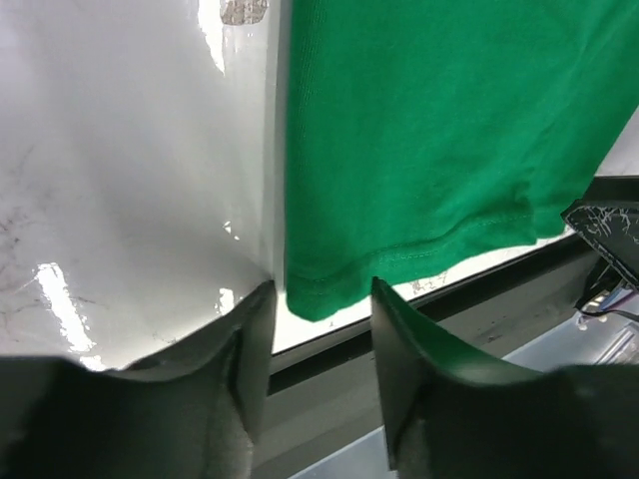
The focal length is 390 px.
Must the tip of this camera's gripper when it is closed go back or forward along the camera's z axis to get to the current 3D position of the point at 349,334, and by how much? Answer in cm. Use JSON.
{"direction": "forward", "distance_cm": 6.0}

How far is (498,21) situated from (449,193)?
6.1cm

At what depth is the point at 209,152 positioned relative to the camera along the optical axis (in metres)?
0.105

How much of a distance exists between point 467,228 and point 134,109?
0.140 meters

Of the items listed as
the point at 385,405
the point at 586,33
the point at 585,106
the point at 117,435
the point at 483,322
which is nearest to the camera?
the point at 117,435

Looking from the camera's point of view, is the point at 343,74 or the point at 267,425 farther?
the point at 267,425

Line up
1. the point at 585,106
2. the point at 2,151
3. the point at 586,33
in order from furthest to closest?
the point at 585,106, the point at 586,33, the point at 2,151

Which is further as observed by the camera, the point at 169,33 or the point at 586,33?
the point at 586,33

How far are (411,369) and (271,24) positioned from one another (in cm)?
8.4

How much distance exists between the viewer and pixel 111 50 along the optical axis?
3.16 inches

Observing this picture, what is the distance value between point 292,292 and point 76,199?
7.4cm

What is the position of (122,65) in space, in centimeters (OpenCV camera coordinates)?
(-4.3, -3.8, 8.3)

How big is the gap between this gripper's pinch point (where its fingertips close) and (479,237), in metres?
0.084

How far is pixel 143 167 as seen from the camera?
0.098m

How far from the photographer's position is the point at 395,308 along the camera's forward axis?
0.110 meters

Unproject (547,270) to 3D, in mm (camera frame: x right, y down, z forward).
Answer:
(173, 23, 303)

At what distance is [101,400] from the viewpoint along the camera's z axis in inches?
1.53

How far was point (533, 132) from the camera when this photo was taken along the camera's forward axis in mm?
164

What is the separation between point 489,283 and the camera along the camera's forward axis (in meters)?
0.264

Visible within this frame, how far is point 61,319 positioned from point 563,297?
0.392 metres

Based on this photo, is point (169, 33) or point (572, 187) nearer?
point (169, 33)

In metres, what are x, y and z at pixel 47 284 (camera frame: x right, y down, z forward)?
(-0.074, 0.012, 0.104)

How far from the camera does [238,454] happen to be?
0.269 feet

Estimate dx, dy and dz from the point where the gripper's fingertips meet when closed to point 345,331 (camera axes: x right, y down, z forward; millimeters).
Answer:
(13, 29, 55)

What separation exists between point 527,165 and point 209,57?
5.88 inches

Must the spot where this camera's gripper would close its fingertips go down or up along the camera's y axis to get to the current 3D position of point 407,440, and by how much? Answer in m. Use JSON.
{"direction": "down", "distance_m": 0.020}

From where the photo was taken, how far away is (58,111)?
82mm
